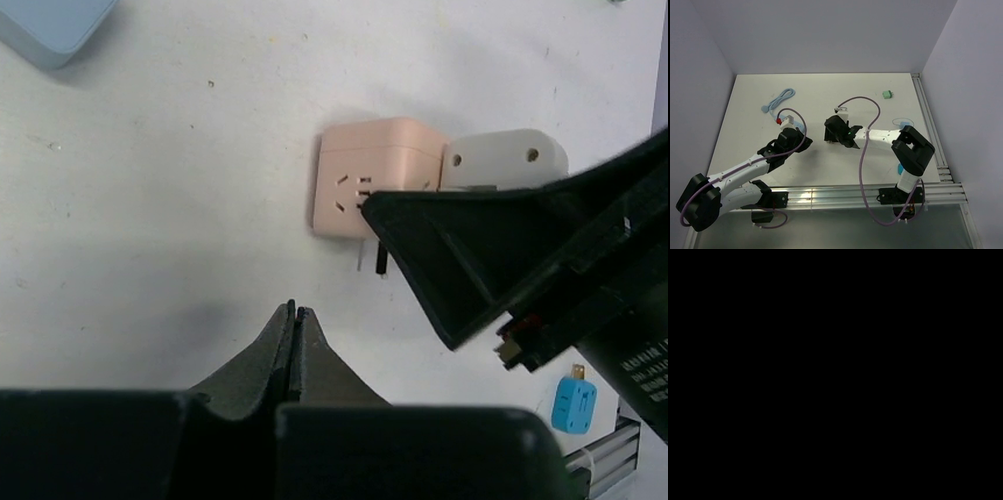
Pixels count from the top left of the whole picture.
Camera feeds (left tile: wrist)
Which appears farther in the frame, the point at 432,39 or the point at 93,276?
the point at 432,39

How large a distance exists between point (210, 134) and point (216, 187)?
0.97 inches

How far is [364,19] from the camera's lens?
0.273 metres

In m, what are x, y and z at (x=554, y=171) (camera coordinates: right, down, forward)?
(0.091, -0.032, 0.191)

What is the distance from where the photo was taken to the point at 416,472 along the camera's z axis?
30 mm

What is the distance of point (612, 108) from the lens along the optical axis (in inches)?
20.36

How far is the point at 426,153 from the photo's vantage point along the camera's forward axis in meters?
0.222

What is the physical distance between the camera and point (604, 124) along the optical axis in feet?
1.663

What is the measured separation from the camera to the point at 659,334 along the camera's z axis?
156 mm

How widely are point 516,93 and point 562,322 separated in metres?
0.280

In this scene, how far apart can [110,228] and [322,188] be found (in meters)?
0.106

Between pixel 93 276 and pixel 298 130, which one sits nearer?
pixel 93 276

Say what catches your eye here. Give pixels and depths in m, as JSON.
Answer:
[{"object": "pink cube", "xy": [370, 190], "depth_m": 0.221}, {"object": "light blue power strip", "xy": [44, 16], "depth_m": 0.146}, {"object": "white plug", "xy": [505, 157], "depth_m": 0.204}, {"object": "small blue adapter", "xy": [574, 405], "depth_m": 0.475}]

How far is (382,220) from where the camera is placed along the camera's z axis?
0.206 meters

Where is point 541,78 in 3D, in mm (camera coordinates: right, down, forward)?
(183, -151, 410)

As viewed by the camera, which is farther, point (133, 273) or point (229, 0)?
point (229, 0)

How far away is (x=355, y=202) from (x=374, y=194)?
2.0 cm

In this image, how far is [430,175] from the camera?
0.739ft
